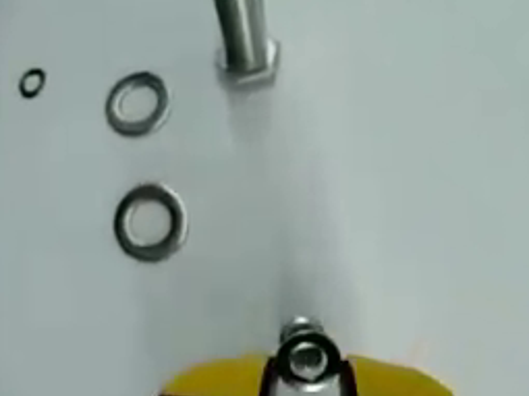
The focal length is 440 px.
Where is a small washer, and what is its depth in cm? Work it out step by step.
Location: (152, 191)
Edge pixels: (150, 183), (150, 262)
Size in the image = 262 - 183 = 79 px
Actual size ≈ 3.7 cm
Distance from the camera = focal length · actual size / size in the image = 440 · 3.7 / 79 = 20.6 cm
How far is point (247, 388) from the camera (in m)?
0.086
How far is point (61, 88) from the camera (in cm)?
21.8
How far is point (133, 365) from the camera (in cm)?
17.7
